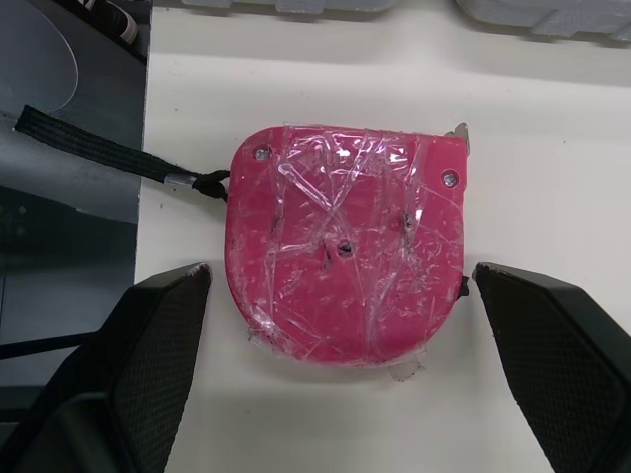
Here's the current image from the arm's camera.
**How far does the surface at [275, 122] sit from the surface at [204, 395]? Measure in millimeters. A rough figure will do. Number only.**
71

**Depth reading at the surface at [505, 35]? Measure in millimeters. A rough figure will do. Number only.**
115

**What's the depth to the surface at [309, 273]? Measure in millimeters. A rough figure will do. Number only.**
84

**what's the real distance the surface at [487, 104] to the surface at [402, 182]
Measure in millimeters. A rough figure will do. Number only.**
46

